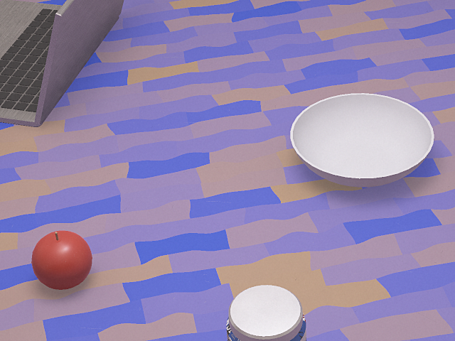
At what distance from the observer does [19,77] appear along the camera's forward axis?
58.31 inches

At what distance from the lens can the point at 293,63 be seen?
1489 millimetres

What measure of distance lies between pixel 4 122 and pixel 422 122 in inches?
22.09

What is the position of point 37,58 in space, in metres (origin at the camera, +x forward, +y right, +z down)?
(1.516, -0.279, -0.164)

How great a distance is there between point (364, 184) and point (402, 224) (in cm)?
6.5

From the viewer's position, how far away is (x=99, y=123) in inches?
55.17

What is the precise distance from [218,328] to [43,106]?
1.456ft

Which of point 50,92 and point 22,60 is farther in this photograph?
point 22,60

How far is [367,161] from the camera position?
4.253 ft

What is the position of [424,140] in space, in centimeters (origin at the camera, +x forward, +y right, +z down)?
(128.0, 24.4, -3.7)

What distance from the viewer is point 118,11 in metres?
1.593

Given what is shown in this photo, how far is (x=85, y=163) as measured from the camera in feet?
4.377

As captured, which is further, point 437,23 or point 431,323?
point 437,23

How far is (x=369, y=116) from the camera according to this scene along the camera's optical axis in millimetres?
1342

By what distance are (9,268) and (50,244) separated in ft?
0.300

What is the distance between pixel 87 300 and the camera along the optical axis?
1140 mm

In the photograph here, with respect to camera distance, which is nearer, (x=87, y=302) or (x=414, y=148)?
(x=87, y=302)

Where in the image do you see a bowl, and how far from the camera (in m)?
[362, 138], 1.333 m
